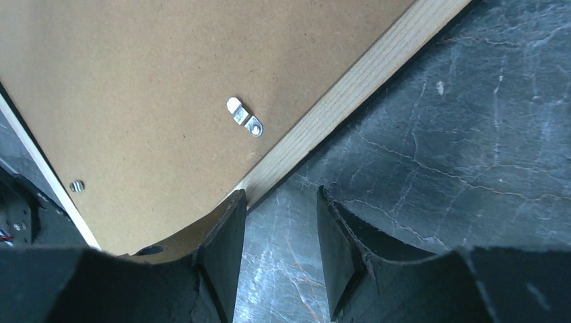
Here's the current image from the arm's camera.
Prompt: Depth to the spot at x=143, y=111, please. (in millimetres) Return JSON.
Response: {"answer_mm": 179}

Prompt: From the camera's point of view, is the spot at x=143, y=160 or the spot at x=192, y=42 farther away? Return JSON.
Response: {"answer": "spot at x=143, y=160"}

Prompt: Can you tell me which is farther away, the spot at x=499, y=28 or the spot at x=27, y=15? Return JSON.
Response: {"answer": "spot at x=27, y=15"}

